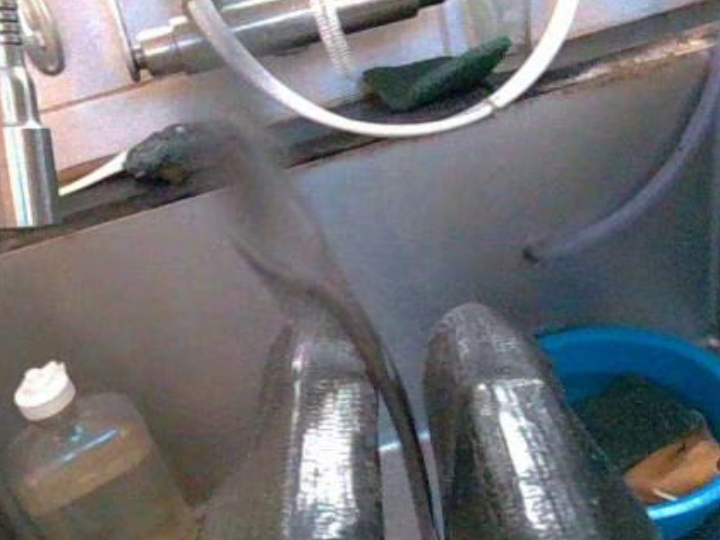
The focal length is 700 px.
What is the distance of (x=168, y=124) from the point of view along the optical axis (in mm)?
412

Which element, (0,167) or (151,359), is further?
(151,359)

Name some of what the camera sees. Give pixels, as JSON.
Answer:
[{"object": "clear bottle", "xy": [90, 486]}]

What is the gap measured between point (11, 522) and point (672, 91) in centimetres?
48.0

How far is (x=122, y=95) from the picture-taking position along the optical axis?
0.401 metres

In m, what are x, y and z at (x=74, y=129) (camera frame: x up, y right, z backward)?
(0.084, -0.170, -0.405)

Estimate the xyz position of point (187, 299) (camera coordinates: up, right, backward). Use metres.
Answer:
(-0.017, -0.098, -0.385)

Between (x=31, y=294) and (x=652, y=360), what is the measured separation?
0.375 m

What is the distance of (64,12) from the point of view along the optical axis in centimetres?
37.9

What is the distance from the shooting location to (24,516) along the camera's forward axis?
404mm

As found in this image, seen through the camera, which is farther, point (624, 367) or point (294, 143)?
point (624, 367)

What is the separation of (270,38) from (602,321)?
28.6 centimetres

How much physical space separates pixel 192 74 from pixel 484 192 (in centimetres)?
18.6

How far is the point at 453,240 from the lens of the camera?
1.366 ft

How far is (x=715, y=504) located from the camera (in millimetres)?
336

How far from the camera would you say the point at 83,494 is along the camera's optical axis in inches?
13.74

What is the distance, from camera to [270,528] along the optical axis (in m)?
0.057

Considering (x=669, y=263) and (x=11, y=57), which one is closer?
(x=11, y=57)
